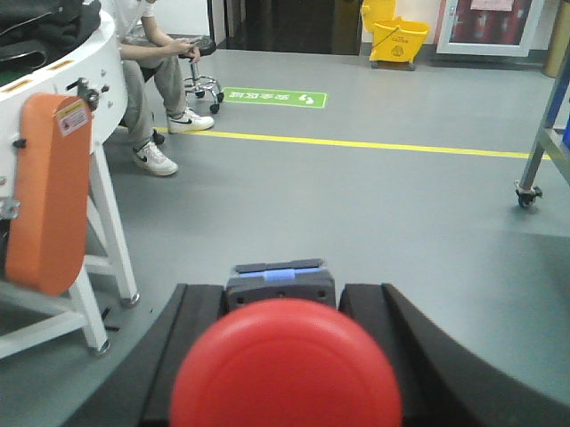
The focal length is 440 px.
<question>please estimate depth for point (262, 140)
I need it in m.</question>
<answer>2.53m</answer>
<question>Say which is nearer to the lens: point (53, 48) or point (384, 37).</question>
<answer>Point (53, 48)</answer>
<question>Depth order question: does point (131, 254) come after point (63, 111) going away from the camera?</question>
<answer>Yes</answer>
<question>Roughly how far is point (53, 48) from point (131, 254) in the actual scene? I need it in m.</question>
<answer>0.84m</answer>
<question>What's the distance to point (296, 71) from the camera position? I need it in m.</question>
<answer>3.52m</answer>
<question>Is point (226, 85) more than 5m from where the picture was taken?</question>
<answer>No</answer>
